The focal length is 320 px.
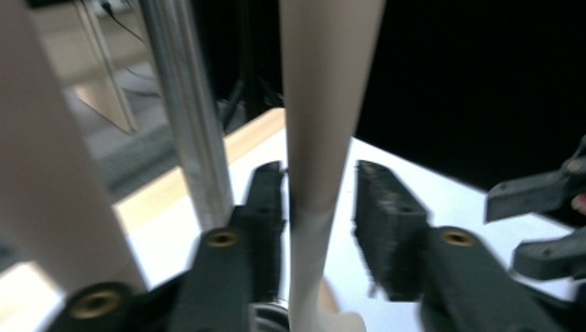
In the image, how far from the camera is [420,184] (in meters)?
0.478

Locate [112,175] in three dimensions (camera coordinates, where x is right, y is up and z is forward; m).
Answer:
(-0.755, -0.040, 1.331)

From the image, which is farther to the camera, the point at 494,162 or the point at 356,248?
the point at 494,162

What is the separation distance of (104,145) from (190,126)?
1.608 m

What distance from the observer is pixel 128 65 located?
1.420 m

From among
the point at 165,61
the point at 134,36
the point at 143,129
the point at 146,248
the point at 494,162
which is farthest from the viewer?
the point at 143,129

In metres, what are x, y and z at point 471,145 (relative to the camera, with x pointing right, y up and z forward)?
(0.596, 0.068, 1.073)

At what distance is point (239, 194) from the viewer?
47.4cm

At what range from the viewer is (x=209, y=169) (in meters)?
0.116

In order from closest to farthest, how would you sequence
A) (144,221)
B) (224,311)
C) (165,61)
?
(224,311) → (165,61) → (144,221)

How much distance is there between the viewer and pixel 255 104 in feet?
4.814

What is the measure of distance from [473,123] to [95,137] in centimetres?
161.0

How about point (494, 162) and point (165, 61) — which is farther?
point (494, 162)

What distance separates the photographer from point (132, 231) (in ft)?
1.456

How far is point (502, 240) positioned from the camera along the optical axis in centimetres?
41.1

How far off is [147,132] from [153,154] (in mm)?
192

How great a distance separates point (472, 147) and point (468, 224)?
0.756m

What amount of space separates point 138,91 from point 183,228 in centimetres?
165.7

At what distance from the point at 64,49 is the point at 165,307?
150.2 cm

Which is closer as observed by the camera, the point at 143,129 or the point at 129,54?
the point at 129,54

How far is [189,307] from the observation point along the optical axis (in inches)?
2.07

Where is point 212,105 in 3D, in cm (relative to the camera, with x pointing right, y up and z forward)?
(-2.7, 2.1, 10.9)

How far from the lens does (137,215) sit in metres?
0.467
